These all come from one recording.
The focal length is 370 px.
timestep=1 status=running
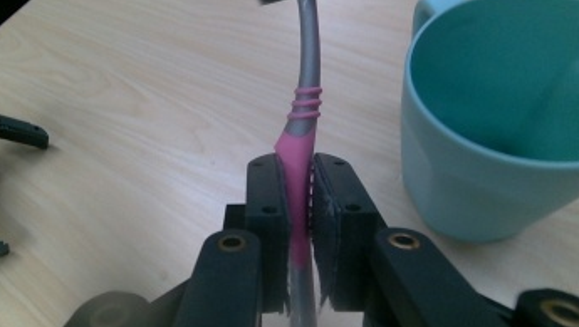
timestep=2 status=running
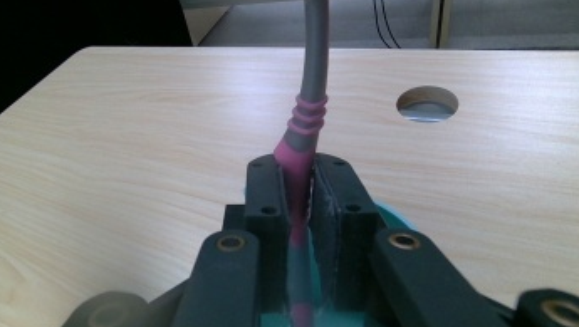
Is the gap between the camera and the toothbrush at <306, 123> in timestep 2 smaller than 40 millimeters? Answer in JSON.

{"answer": false}

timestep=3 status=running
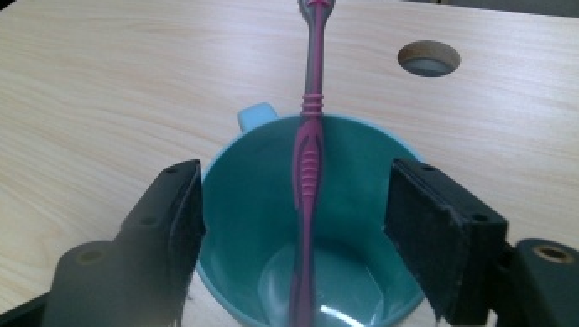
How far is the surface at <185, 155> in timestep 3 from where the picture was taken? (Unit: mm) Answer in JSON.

{"answer_mm": 280}

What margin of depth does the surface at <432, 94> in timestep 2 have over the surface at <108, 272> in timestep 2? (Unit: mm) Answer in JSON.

{"answer_mm": 70}

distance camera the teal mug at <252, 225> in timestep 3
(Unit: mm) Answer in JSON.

{"answer_mm": 178}

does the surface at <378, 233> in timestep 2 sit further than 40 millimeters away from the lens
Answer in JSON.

{"answer": true}

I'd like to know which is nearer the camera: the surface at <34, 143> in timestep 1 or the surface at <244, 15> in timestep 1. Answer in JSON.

{"answer": "surface at <34, 143> in timestep 1"}

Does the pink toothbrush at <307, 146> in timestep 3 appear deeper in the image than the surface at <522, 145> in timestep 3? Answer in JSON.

{"answer": false}

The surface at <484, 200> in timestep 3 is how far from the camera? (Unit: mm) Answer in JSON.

{"answer_mm": 234}

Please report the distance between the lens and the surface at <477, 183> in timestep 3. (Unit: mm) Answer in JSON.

{"answer_mm": 242}

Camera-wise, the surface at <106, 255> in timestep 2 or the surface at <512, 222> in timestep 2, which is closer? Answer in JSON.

{"answer": "surface at <512, 222> in timestep 2"}

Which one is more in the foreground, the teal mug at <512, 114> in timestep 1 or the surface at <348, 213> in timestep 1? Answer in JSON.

{"answer": "surface at <348, 213> in timestep 1"}

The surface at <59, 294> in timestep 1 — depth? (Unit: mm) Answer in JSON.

{"answer_mm": 236}

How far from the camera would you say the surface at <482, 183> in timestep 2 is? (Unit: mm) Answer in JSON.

{"answer_mm": 264}

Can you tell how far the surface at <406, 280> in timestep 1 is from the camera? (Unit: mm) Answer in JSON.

{"answer_mm": 61}

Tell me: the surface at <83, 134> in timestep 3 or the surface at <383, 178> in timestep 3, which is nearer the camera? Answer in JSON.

{"answer": "surface at <383, 178> in timestep 3"}

